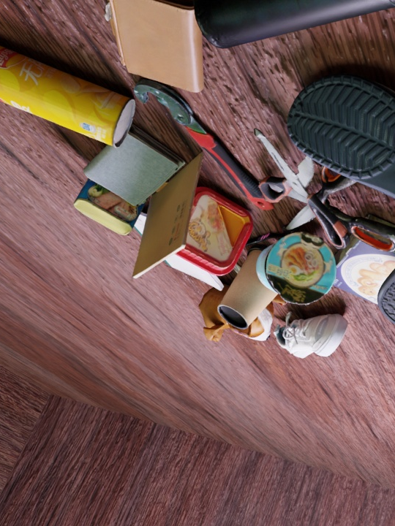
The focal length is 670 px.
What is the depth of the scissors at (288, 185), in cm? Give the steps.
Edge pixels: (255, 128), (292, 229)
Actual span across the view ≈ 13.9 cm
Apparent span = √((292 - 255)² + (229 - 128)²) = 108 px
Distance from the camera = focal length · actual span / apparent span = 670 · 13.9 / 108 = 86.2 cm
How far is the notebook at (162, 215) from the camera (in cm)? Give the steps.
Edge pixels: (201, 153), (133, 277)
Actual span across the view ≈ 21.2 cm
Apparent span = √((201 - 133)² + (277 - 153)²) = 141 px
Distance from the camera = focal length · actual span / apparent span = 670 · 21.2 / 141 = 100.7 cm
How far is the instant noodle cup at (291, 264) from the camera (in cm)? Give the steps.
Edge pixels: (255, 268), (336, 268)
Actual span across the view ≈ 12.6 cm
Apparent span = 336 - 255 = 81 px
Distance from the camera = focal length · actual span / apparent span = 670 · 12.6 / 81 = 104.2 cm
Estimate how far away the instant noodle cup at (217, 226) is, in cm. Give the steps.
Edge pixels: (227, 197), (194, 264)
Actual span across the view ≈ 11.8 cm
Apparent span = √((227 - 194)² + (264 - 197)²) = 75 px
Distance from the camera = focal length · actual span / apparent span = 670 · 11.8 / 75 = 105.4 cm
